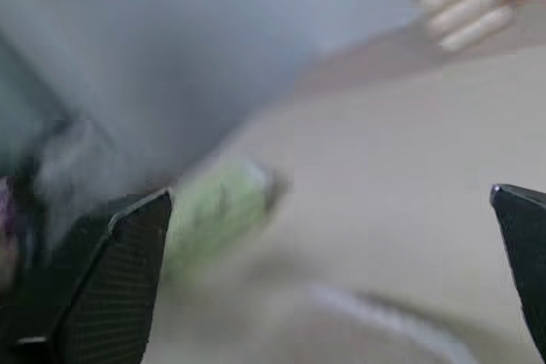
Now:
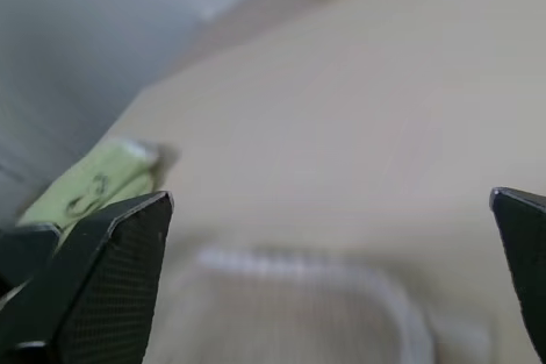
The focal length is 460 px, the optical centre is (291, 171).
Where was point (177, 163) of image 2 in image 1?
[289, 191]
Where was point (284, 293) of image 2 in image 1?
[376, 339]
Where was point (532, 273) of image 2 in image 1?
on the gripper
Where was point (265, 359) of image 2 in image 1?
out of view
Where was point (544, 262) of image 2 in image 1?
on the gripper
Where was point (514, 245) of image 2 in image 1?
on the gripper
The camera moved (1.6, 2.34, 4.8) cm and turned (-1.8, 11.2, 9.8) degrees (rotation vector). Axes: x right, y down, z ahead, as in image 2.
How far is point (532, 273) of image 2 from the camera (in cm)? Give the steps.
Same point in image 1: it moves with the camera, so can't triangulate
Estimated depth ≈ 8.6 cm
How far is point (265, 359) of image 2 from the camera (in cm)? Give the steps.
Same point in image 1: out of view, so can't triangulate
Estimated depth ≈ 20.4 cm
